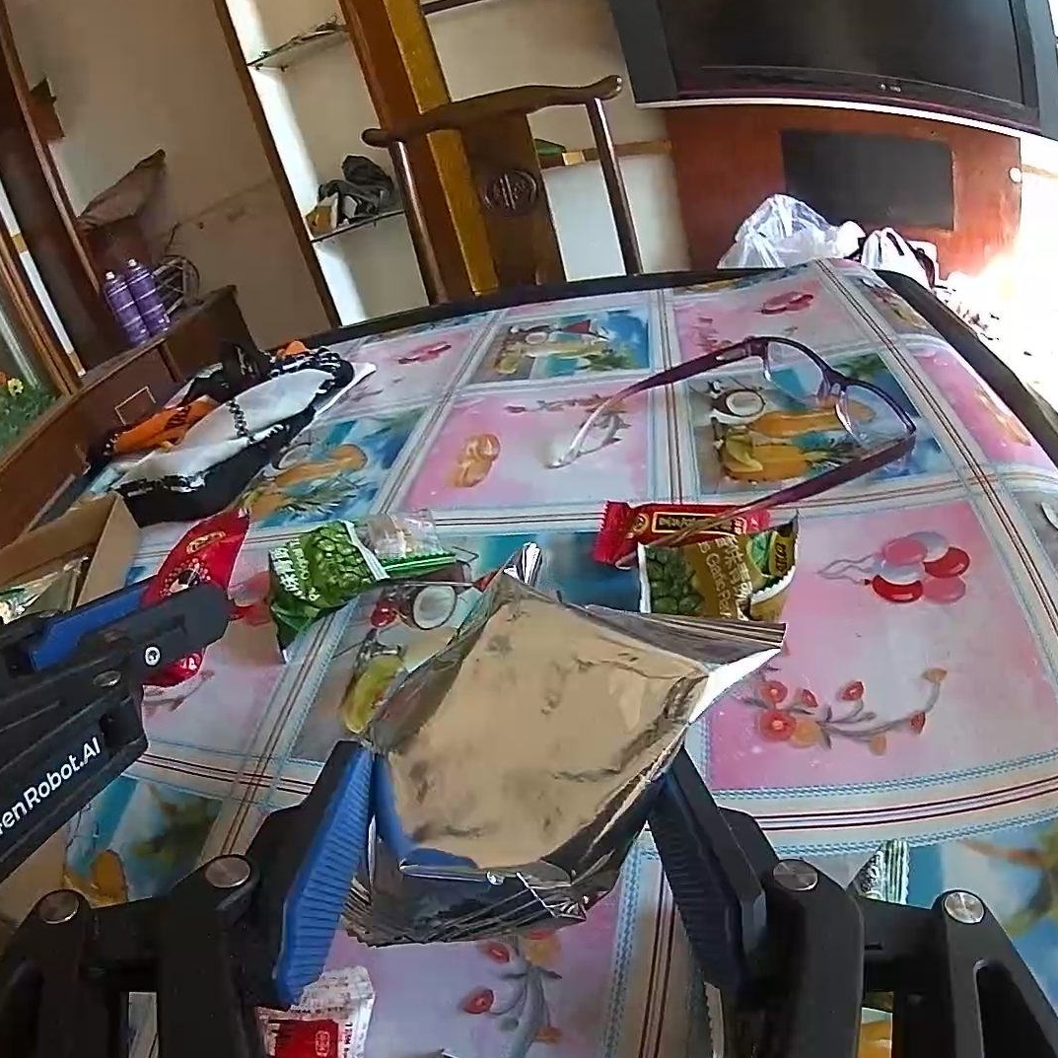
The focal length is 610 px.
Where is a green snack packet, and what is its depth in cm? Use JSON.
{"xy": [315, 572], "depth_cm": 24.5}
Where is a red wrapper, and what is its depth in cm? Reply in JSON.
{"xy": [626, 524], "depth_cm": 24.2}
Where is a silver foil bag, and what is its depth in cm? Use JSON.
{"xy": [523, 750], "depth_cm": 10.7}
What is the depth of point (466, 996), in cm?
14.1
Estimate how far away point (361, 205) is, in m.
1.20
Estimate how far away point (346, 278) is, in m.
1.37
